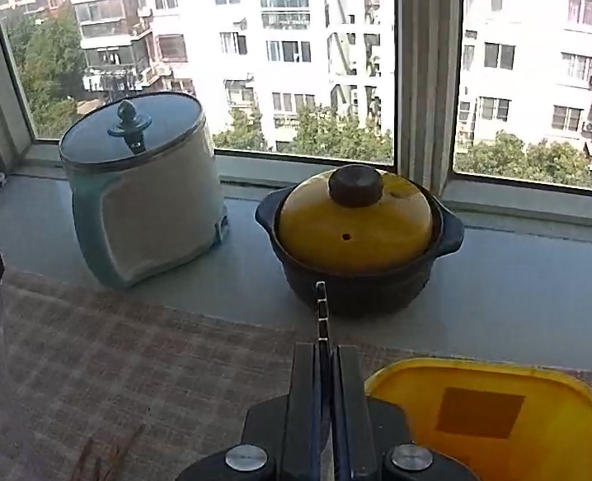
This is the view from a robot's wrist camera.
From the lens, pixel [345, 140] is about 25.0 inches away.
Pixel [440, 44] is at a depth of 18.9 inches.
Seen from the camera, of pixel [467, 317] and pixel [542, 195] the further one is pixel [542, 195].
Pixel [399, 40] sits 19.9 inches from the camera.
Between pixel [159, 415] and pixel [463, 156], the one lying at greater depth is pixel [463, 156].
